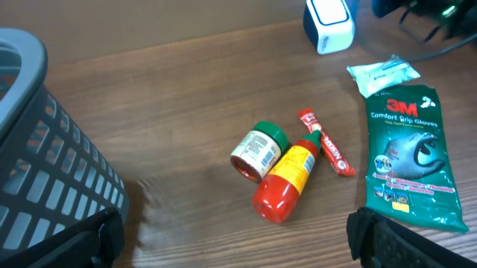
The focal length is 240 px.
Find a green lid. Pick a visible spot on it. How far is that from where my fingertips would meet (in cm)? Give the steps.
Where the fingertips would meet: at (236, 220), depth ≈ 9.5 cm
Green lid: at (265, 126), depth ≈ 39.6 cm
Ahead = object depth − fingertip depth = 39.6 − 9.5 = 30.1 cm
Right of the fingertips ≈ 4.5 cm
Down from the fingertips ≈ -4.6 cm
Distance = √(ahead² + right² + down²) = √(30.1² + 4.5² + (-4.6)²) = 30.8 cm
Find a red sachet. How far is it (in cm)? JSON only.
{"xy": [345, 170], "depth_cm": 40.0}
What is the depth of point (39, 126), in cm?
20.9
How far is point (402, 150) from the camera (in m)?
0.412
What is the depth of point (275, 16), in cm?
63.7
